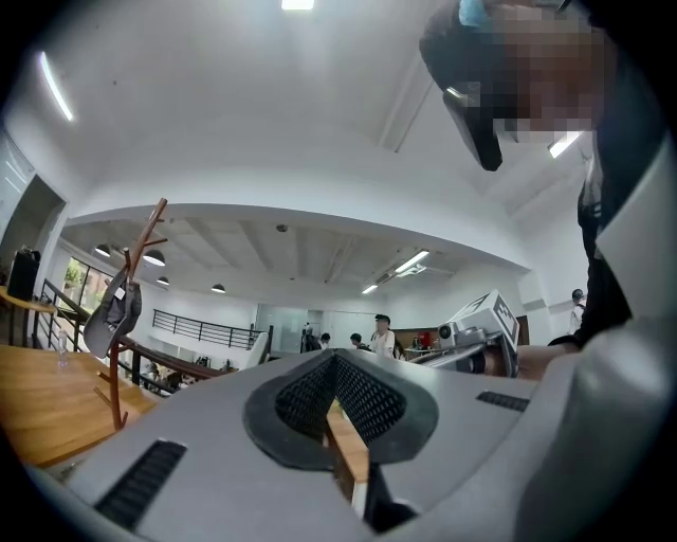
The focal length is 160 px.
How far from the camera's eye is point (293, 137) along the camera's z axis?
4.592ft

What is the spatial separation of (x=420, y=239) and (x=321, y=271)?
4330 mm

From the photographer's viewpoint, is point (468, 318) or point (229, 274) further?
point (229, 274)

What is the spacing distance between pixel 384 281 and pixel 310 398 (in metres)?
4.705

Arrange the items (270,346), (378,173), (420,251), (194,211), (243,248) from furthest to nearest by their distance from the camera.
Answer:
(270,346) → (243,248) → (420,251) → (378,173) → (194,211)

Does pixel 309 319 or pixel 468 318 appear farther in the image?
pixel 309 319

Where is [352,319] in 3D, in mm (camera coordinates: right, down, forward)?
(634, 1940, 6376)

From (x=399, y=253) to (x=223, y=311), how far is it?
6.613 metres

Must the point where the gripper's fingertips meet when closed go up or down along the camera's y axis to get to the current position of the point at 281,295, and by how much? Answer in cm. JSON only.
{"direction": "down", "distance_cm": 86.8}

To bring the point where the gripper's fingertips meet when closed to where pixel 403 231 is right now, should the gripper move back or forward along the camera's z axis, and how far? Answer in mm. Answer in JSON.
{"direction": "forward", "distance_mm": 1176}

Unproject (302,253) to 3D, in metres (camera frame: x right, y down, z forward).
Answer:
(-1.012, -0.527, 4.508)

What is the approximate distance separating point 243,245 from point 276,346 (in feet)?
13.504

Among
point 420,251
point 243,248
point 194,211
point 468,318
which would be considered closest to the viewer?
point 468,318

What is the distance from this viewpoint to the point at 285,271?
18.602 feet

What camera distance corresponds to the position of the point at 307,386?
75 millimetres

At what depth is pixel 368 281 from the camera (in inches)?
238.77

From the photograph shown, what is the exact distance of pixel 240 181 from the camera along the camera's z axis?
44.15 inches

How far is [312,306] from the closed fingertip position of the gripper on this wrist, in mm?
6183

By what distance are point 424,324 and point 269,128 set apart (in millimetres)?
5748

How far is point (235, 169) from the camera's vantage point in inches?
45.45

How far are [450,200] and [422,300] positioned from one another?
399.2 cm

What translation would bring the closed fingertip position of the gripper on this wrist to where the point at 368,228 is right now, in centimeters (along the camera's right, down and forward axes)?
(25.3, -41.8, 118.1)

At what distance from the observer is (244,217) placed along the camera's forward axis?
3.923 ft

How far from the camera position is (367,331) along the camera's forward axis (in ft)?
20.891

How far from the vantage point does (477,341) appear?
153 mm

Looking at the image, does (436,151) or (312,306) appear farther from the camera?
(312,306)

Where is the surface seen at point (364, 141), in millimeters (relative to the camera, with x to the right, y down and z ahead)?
(327, -1578, 1602)
